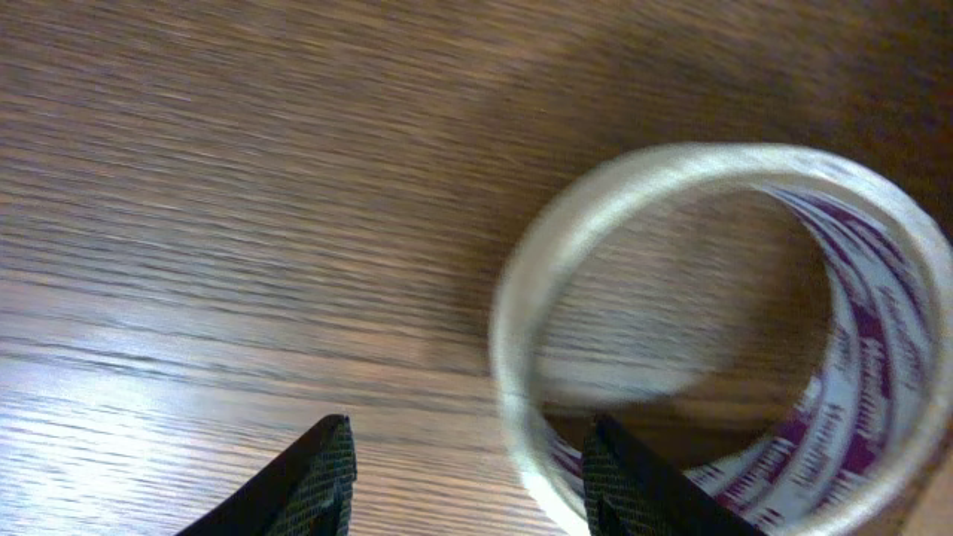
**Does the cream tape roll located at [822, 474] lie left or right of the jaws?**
Right

